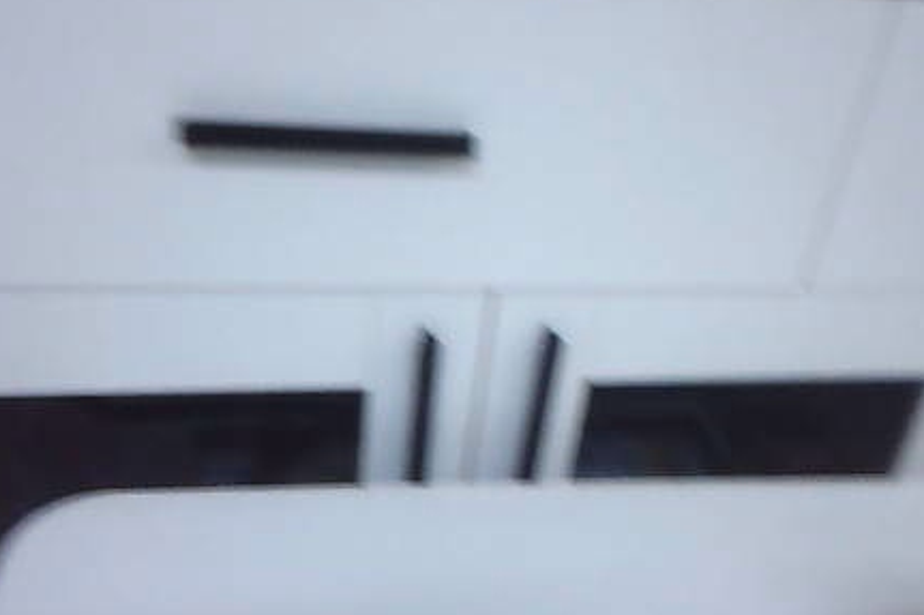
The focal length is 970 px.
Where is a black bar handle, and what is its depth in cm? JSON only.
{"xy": [198, 131], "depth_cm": 48.2}
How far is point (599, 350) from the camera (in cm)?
61.3
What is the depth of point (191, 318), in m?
0.55
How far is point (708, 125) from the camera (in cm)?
54.4
